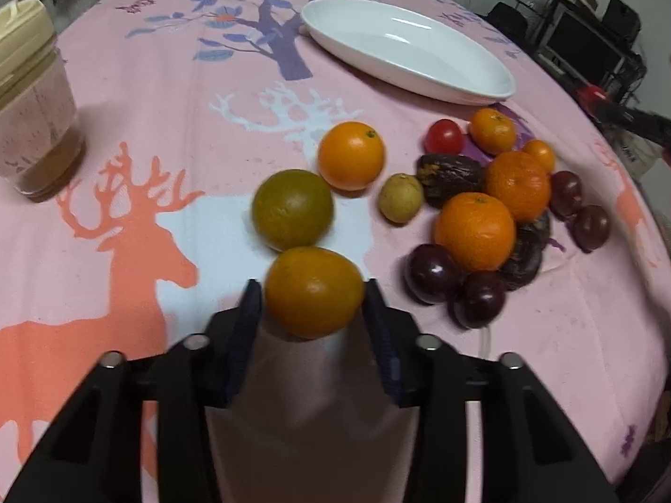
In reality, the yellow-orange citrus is 3.6 cm wide.
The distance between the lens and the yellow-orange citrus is 9.7 cm.
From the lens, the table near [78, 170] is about 14.6 cm away.
